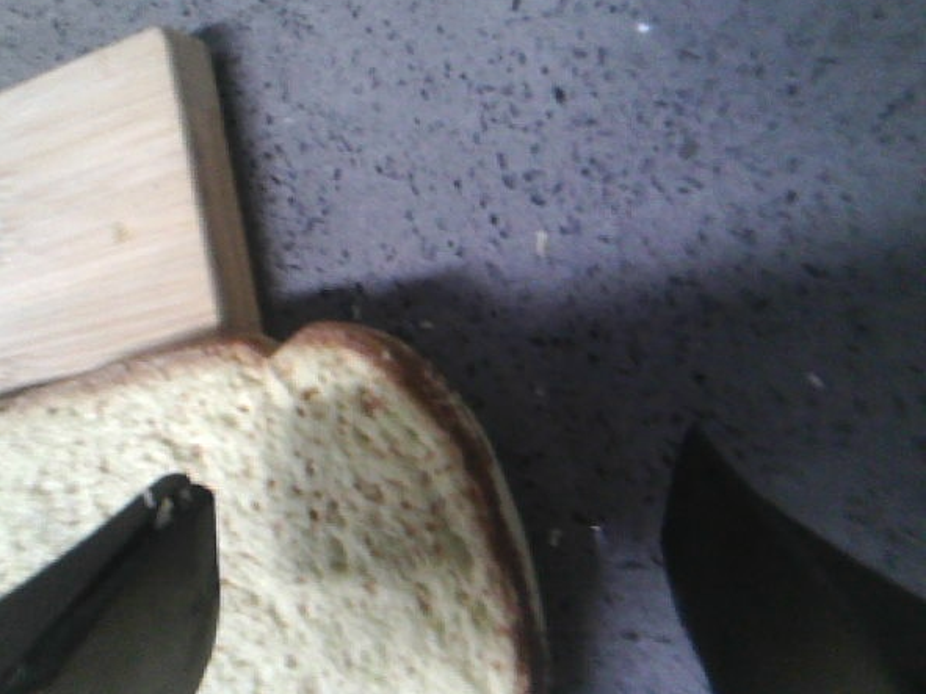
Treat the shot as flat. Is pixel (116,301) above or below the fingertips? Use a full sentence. In the shot, pixel (116,301) is above the fingertips.
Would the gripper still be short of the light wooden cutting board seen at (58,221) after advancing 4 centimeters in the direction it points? Yes
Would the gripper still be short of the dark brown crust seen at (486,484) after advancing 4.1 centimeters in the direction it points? No
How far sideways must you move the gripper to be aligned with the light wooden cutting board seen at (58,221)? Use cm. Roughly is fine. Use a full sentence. The lateral shift required before the jaws line up with the light wooden cutting board seen at (58,221) is 9 centimeters left.
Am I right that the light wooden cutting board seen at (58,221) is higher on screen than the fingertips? Yes.
